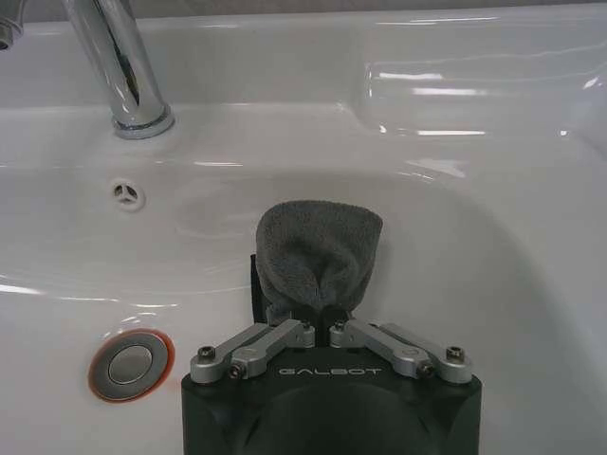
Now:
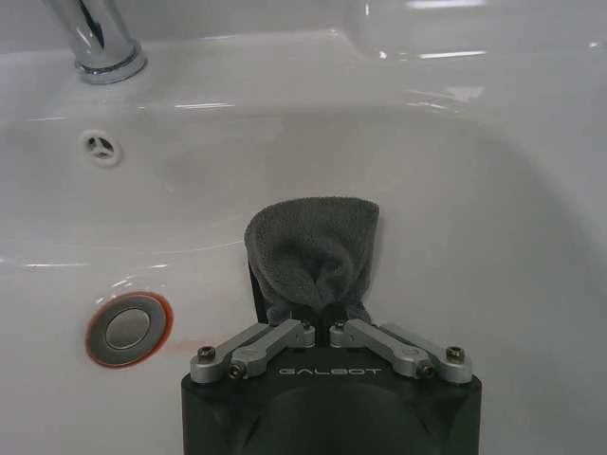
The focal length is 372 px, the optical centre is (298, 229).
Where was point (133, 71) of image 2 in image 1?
[161, 129]
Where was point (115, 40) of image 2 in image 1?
[149, 101]
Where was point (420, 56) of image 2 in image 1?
[418, 132]
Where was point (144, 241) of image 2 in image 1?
[154, 281]
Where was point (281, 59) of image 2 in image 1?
[293, 126]
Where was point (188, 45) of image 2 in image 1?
[212, 109]
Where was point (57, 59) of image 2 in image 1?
[95, 113]
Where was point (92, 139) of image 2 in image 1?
[119, 187]
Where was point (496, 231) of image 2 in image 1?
[477, 293]
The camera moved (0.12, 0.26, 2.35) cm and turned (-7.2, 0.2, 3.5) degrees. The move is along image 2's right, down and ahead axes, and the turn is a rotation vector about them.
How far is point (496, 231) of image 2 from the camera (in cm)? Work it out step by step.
In image 1: (477, 293)
Lens distortion: small
Without the rotation = (477, 293) rotated by (7.2, -0.2, -3.5) degrees = (475, 235)
Parallax in x = 475 − 496 = -21 px
Pixels from centre = 475 − 298 = 177 px
Depth = (focal length × move right − pixels from centre × move ahead) / parallax = (372 × 0.12 − 177 × 2.35) / (-21) = (44.64 − 415.95) / (-21) = -371.31 / (-21) = 17.7 cm
